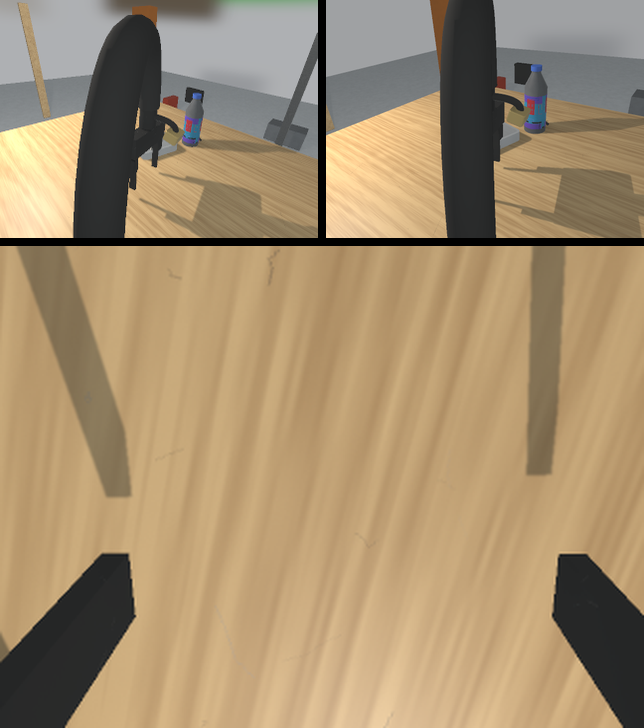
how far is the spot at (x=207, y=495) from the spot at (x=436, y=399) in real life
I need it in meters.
Roughly 0.062 m in a straight line.

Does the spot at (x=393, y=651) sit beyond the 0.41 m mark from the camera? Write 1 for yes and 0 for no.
0

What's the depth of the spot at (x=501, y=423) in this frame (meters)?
Depth: 0.158 m.

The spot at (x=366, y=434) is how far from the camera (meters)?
It's roughly 0.159 m from the lens.

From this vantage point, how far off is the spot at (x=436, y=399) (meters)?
0.156 m.

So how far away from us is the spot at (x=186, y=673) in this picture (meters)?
0.179 m or so.

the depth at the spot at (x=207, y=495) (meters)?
I'd estimate 0.163 m.

